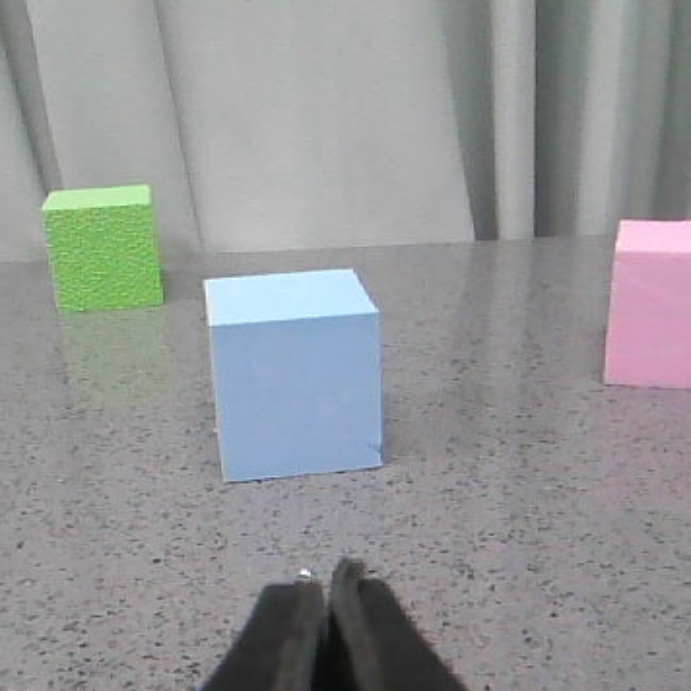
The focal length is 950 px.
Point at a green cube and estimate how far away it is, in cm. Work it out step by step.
Location: (101, 247)
Edge pixels: (48, 254), (158, 243)
Apparent span = √((158 - 48)² + (254 - 243)²) = 111 px
Physical span ≈ 6.2 cm
Distance from the camera = focal length · physical span / apparent span = 950 · 6.2 / 111 = 53.1 cm
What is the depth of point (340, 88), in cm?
64.2
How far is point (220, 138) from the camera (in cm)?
66.3
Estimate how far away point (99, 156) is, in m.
0.643
